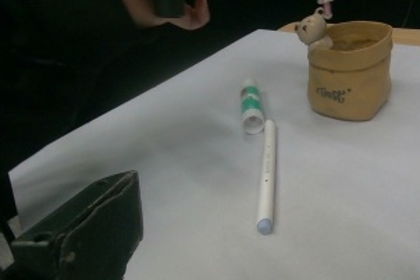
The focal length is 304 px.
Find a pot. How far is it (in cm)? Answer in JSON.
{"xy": [349, 67], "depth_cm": 27.1}
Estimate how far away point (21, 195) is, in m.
0.369
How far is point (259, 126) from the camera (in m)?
0.337
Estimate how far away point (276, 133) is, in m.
0.330
